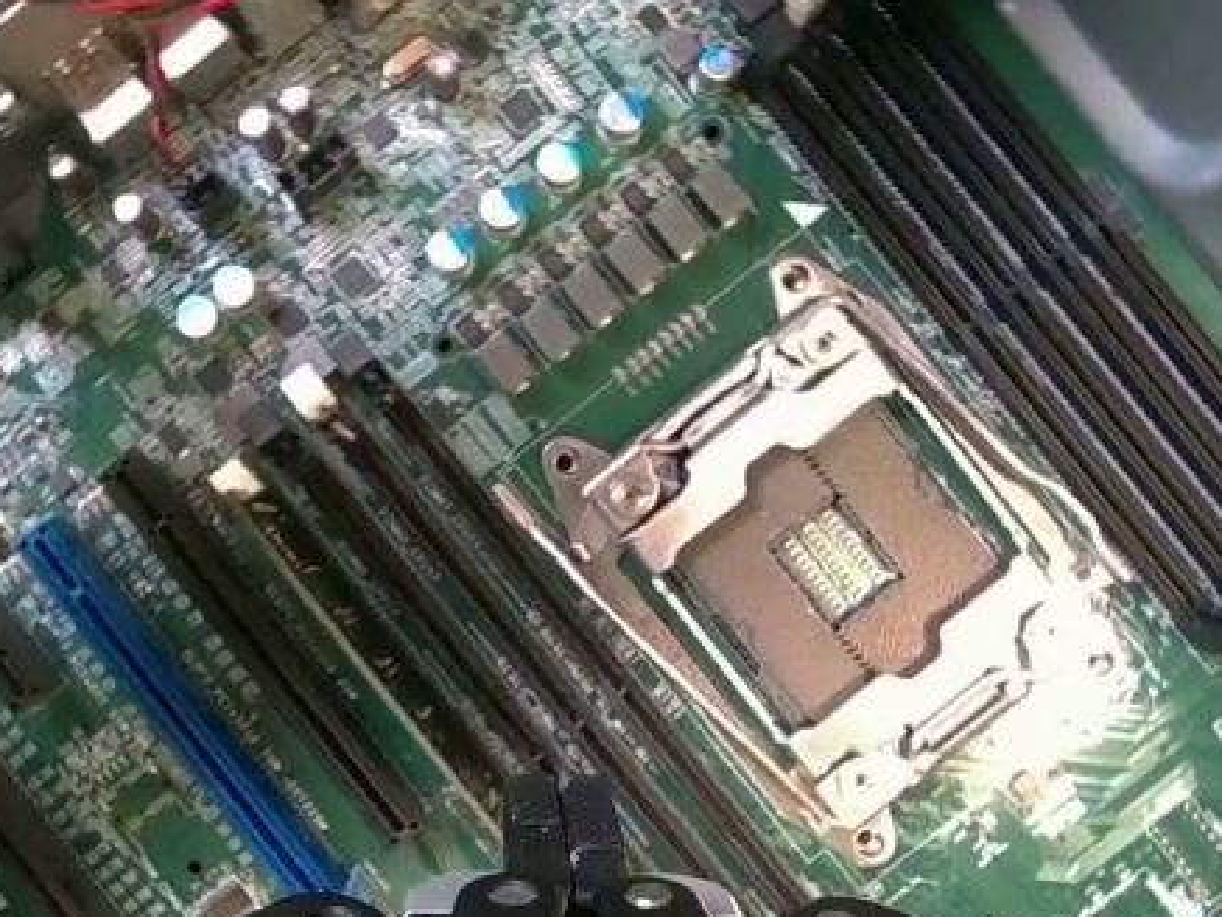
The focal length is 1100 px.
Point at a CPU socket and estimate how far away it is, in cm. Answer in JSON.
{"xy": [837, 560], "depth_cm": 21.0}
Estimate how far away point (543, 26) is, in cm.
21.4
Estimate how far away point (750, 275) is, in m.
0.21
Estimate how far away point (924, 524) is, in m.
0.21
